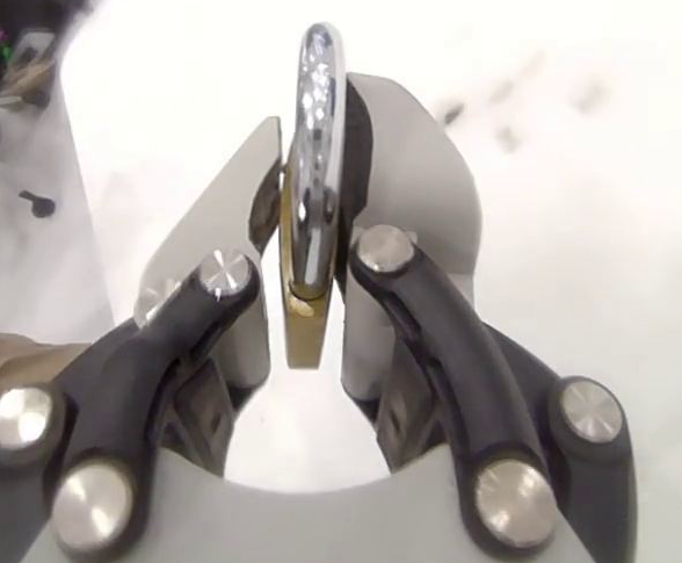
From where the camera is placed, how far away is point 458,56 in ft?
0.644

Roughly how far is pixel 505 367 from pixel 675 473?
0.095 m

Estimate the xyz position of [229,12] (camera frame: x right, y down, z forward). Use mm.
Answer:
(-64, -147, 286)

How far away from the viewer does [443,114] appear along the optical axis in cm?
19.5

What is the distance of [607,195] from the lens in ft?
0.529

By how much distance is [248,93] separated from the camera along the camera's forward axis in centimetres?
26.1

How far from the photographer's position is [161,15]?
32.8cm

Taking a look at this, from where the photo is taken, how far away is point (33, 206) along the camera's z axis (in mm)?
1428

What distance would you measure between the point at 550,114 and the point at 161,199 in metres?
0.197

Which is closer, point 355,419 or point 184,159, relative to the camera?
point 355,419

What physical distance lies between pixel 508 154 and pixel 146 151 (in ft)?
0.682

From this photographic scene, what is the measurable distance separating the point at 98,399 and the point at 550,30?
174 millimetres

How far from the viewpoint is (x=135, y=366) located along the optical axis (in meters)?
0.077

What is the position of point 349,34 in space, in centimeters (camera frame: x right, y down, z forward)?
(0.3, -10.7, 23.0)

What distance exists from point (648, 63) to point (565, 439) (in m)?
0.134

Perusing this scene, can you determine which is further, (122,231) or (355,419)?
(122,231)

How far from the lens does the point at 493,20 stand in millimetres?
190

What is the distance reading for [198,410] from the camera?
0.083 metres

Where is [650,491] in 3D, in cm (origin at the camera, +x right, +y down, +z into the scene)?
(7.3, 4.9, 14.9)

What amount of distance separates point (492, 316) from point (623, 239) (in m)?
0.043
